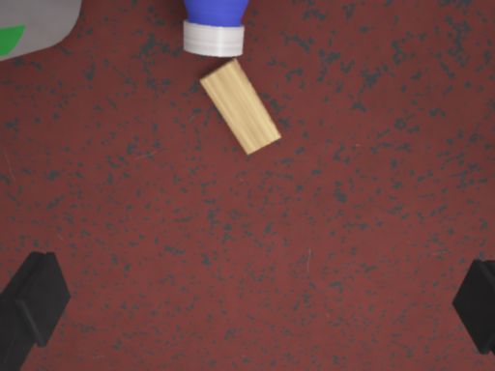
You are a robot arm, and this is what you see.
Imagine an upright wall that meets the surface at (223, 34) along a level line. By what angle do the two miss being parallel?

65°

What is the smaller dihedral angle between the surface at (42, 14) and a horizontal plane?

90°

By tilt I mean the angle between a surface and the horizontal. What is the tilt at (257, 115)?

0°

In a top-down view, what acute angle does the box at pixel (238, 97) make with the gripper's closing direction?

58°

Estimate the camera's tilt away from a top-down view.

29°

